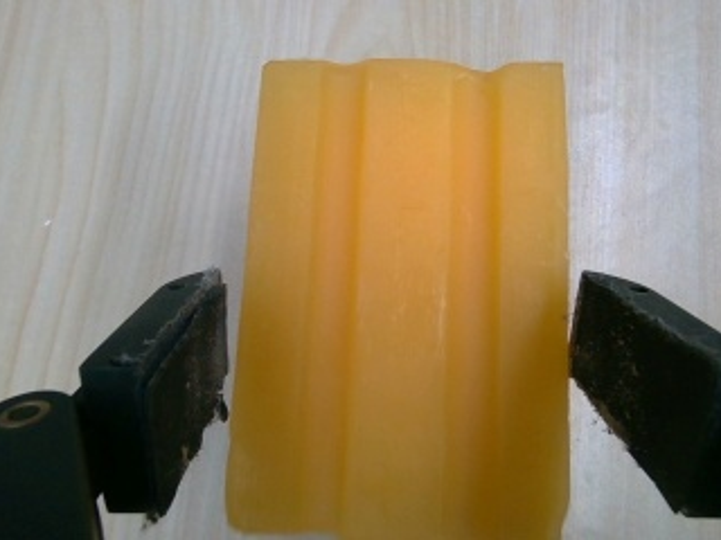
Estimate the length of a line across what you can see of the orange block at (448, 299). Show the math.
Actual size: about 6.4 cm
Endpoints: (244, 299), (568, 299)
Size in pixels = 568 - 244 = 324 px
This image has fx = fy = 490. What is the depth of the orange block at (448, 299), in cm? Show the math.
Depth = focal length * actual size / size in pixels = 490 * 6.4 / 324 = 9.7 cm
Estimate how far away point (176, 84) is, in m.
0.211
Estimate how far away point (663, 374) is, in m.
0.073
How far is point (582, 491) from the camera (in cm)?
17.7
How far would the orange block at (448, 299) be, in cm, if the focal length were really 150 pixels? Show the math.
Depth = focal length * actual size / size in pixels = 150 * 6.4 / 324 = 3.0 cm
